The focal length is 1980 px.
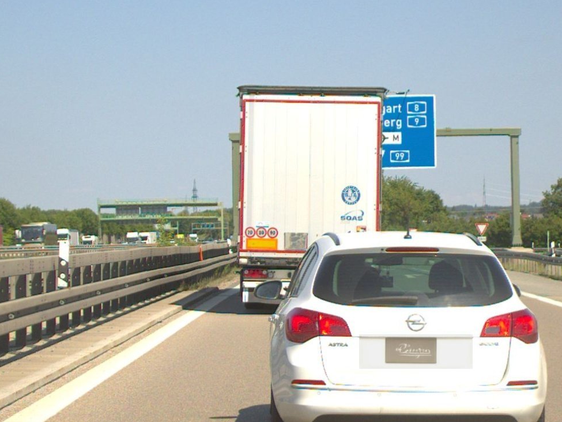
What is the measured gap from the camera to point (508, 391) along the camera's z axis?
449 inches

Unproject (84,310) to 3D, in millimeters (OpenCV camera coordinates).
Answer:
(-2410, 1217, 24184)

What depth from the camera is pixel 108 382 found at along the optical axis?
19144 mm

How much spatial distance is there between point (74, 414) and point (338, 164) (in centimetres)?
1898

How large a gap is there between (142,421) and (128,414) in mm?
572

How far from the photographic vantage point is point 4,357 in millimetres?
20739

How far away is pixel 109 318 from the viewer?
1183 inches

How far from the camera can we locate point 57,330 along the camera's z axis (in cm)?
2476

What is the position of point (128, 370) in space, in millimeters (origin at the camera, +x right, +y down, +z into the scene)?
(-1603, 1661, 20772)

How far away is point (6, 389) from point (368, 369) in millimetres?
6620

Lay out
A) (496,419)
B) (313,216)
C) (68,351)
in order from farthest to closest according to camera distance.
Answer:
(313,216) → (68,351) → (496,419)

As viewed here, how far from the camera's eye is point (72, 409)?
1630cm

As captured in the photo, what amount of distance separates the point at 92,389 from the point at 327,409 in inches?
285

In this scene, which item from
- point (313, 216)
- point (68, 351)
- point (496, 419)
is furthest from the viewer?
point (313, 216)

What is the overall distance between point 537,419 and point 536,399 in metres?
0.15

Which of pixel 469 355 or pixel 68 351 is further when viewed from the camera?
pixel 68 351

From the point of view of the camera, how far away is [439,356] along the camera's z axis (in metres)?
11.4

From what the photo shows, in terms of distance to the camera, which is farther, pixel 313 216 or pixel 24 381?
pixel 313 216

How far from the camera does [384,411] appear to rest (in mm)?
11310

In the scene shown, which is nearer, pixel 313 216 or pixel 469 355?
pixel 469 355

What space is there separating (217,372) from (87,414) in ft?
15.0

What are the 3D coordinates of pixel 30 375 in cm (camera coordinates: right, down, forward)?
(-240, 157, 1895)

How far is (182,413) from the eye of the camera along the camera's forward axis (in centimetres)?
1599
